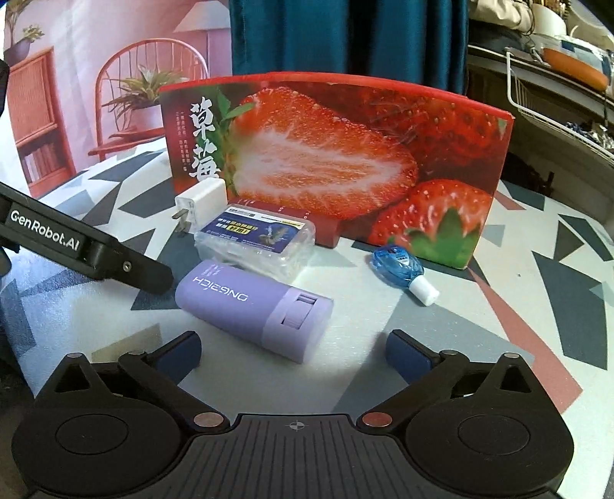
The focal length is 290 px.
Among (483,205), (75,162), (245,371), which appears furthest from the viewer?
(75,162)

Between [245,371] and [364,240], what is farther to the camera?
[364,240]

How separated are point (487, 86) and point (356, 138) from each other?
3.238 ft

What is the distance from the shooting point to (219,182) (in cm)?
24.8

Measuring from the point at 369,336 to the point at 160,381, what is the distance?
12.1 cm

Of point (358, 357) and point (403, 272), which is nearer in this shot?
point (358, 357)

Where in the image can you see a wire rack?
[557,107]

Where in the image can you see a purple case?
(250, 303)

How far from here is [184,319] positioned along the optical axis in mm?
169

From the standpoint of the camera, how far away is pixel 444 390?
6.4cm

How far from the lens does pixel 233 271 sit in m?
0.17

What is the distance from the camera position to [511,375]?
65mm

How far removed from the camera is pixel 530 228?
0.865ft

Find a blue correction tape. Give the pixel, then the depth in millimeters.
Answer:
(399, 268), 183 millimeters

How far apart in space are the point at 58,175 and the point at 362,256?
103.3 cm

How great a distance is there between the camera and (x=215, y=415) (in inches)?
2.31

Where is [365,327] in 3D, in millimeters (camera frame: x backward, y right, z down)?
(-165, 43, 36)

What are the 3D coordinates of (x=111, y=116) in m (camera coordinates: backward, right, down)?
(-0.713, -0.609, -0.504)

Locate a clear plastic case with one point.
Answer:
(257, 237)

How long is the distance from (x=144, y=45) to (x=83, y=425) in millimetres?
1049

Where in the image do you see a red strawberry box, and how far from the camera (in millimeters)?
[345, 161], 195 millimeters

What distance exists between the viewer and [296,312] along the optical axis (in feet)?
0.47

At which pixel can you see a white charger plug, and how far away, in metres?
(200,203), 0.228 metres
